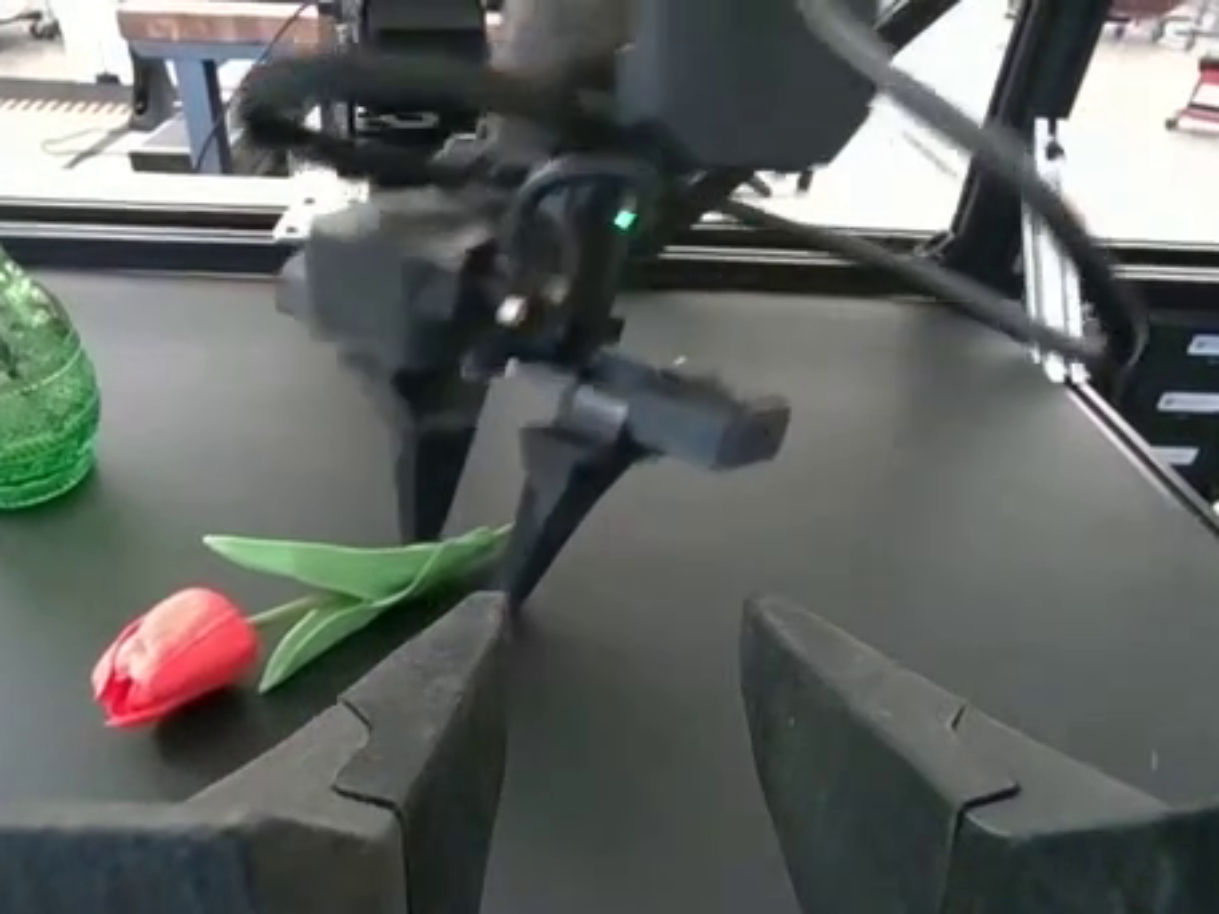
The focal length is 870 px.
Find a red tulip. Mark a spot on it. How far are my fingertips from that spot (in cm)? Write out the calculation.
Where the fingertips would meet: at (636, 640), depth ~ 11.0 cm
Red tulip: at (185, 650), depth ~ 25.1 cm
Forward = object depth - fingertip depth = 25.1 - 11.0 = 14.1 cm
Right of the fingertips ~ -11.8 cm
Down from the fingertips ~ 2.8 cm
Straight-line distance = sqrt(forward**2 + right**2 + down**2) = sqrt(14.1**2 + (-11.8)**2 + 2.8**2) = 18.6 cm
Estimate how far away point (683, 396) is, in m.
0.228
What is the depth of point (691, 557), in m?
0.335
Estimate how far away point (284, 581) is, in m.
0.315
